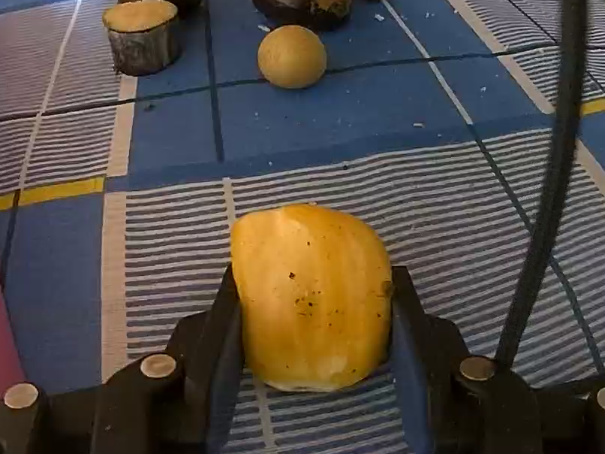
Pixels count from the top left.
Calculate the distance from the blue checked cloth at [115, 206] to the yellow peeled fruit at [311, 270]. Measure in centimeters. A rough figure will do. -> approx. 8 cm
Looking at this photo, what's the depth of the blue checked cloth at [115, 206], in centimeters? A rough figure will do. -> approx. 14 cm
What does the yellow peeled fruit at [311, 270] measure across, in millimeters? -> approx. 35 mm
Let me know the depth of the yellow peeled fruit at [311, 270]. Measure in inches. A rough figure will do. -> approx. 4 in
